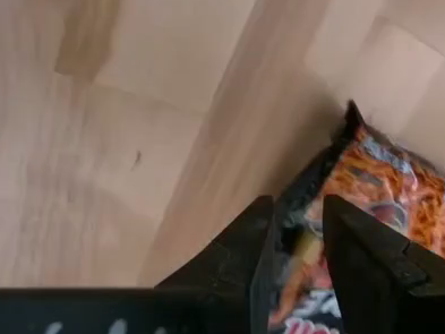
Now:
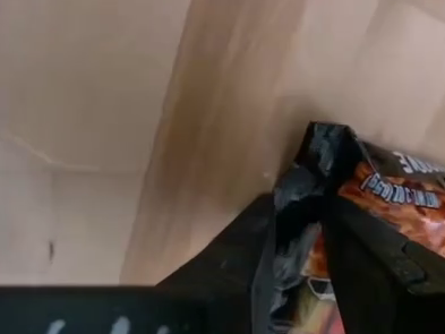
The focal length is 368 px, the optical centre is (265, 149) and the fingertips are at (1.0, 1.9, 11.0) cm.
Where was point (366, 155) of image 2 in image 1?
[363, 124]
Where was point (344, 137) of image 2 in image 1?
[349, 108]
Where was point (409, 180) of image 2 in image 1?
[393, 148]
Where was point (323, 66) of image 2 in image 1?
[333, 58]
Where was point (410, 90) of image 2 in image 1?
[395, 87]
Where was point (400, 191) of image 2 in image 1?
[385, 154]
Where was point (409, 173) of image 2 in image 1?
[393, 145]
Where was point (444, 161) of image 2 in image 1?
[422, 151]
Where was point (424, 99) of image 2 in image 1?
[405, 98]
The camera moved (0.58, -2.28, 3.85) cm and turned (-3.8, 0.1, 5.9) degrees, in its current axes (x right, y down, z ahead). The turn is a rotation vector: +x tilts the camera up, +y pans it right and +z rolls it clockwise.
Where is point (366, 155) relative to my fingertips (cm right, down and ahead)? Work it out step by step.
Match in image 1: (363, 124)
Lens distortion: small
Corrected for the turn = (363, 124) rotated by (3.8, -0.1, -5.9) degrees = (359, 89)
Disparity in y = 89 - 155 = -66 px
Pixels from centre = 89 - 149 = -60 px
Depth = (focal length × move down - pixels from centre × move ahead) / disparity = (368 × (-2.28) - (-60) × 3.85) / (-66) = (-839.04 - (-231)) / (-66) = -608.04 / (-66) = 9.2 cm
Right of the camera = (x - centre x) × depth / focal length = (366 - 265) × 9.2 / 368 = 2.5 cm
Down from the camera = (y - centre y) × depth / focal length = (155 - 149) × 9.2 / 368 = 0.1 cm
From the fingertips = (right, down, depth) - fingertips = (2.5, 0.1, 9.2) - (1.0, 1.9, 11.0) = (1.5, -1.8, -1.8) cm
Between the fingers? no
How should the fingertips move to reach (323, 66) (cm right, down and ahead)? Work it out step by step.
Match in image 1: (333, 58)
Lens distortion: small
Corrected for the turn = (333, 58) rotated by (3.8, -0.1, -5.9) degrees = (322, 25)
Disparity in y = 25 - 66 = -41 px
Pixels from centre = 25 - 149 = -124 px
Depth = (focal length × move down - pixels from centre × move ahead) / disparity = (368 × (-2.28) - (-124) × 3.85) / (-41) = (-839.04 - (-477.4)) / (-41) = -361.64 / (-41) = 8.8 cm
Right of the camera = (x - centre x) × depth / focal length = (323 - 265) × 8.8 / 368 = 1.4 cm
Down from the camera = (y - centre y) × depth / focal length = (66 - 149) × 8.8 / 368 = -2.0 cm
From the fingertips = (right, down, depth) - fingertips = (1.4, -2.0, 8.8) - (1.0, 1.9, 11.0) = (0.4, -3.9, -2.2) cm
Between the fingers? no
